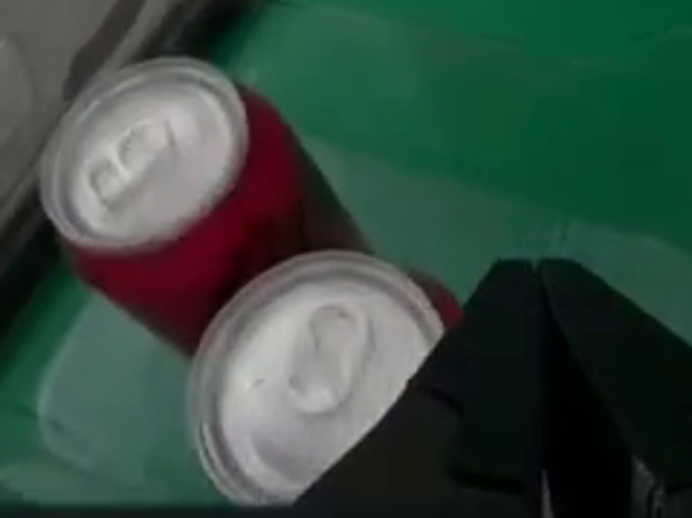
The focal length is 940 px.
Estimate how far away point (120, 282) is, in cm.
23.2
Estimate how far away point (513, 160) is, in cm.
35.7
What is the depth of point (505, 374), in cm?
7.5
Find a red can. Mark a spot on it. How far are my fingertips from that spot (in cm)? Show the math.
Where the fingertips would meet: pixel (525, 308), depth ≈ 11.0 cm
Red can: pixel (183, 189), depth ≈ 22.4 cm
Ahead = object depth - fingertip depth = 22.4 - 11.0 = 11.4 cm
Right of the fingertips ≈ -7.1 cm
Down from the fingertips ≈ -0.8 cm
Distance = sqrt(ahead^2 + right^2 + down^2) = sqrt(11.4^2 + (-7.1)^2 + (-0.8)^2) = 13.5 cm
